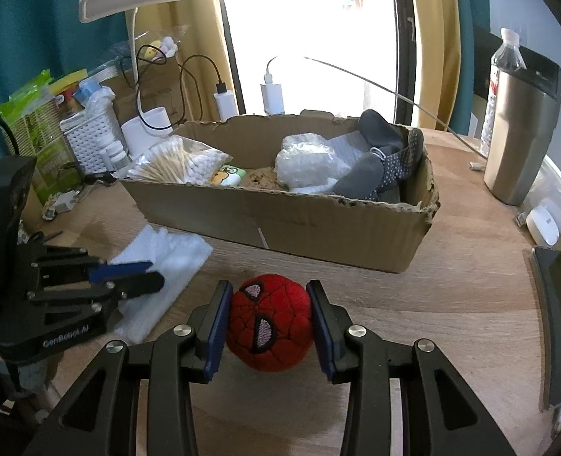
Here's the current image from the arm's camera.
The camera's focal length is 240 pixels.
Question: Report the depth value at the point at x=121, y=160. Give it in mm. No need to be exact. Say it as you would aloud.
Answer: three hundred six millimetres

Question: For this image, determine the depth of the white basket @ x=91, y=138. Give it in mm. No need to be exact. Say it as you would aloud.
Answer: three hundred two millimetres

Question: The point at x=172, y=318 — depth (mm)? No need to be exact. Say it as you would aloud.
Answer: one hundred fifty-four millimetres

